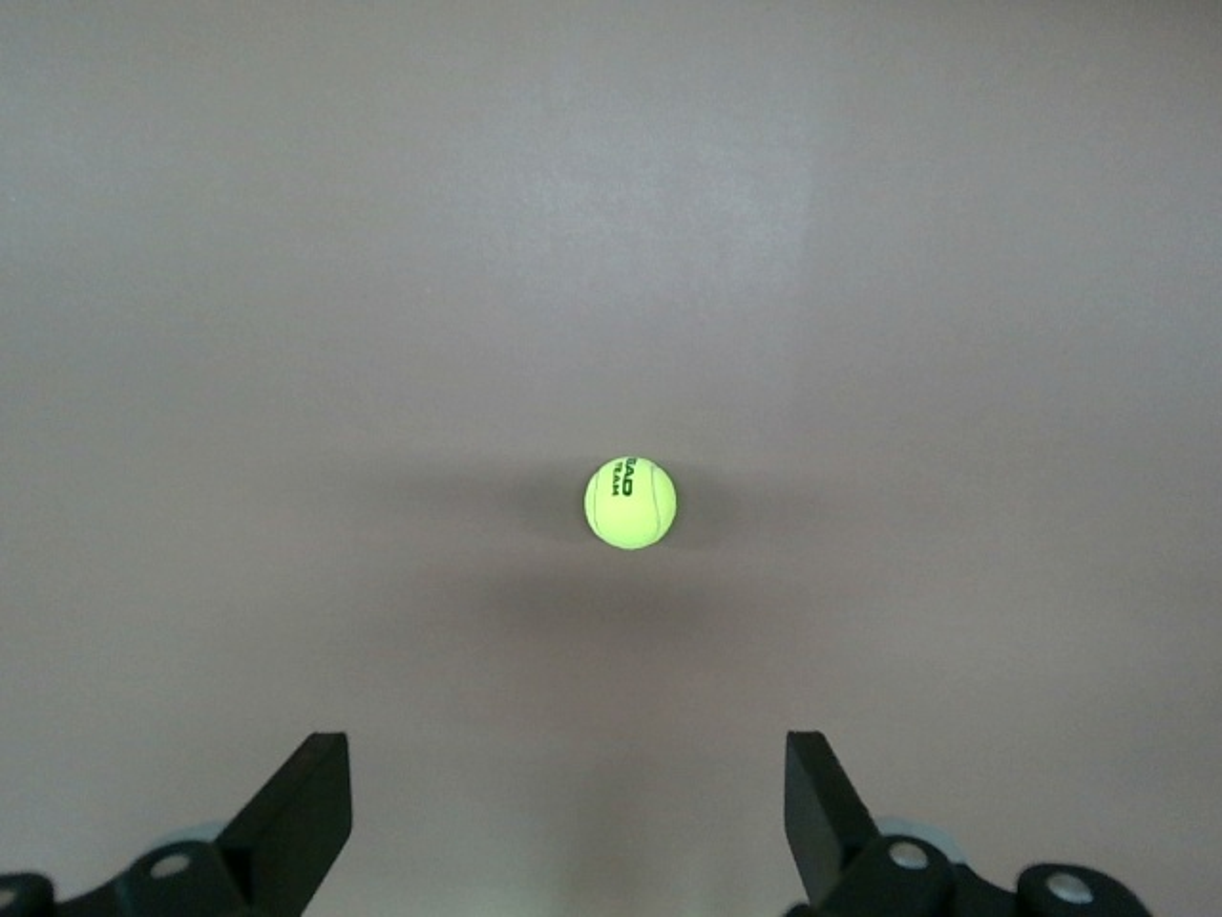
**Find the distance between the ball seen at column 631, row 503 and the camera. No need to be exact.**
50 centimeters.

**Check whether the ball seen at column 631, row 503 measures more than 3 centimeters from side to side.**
Yes.

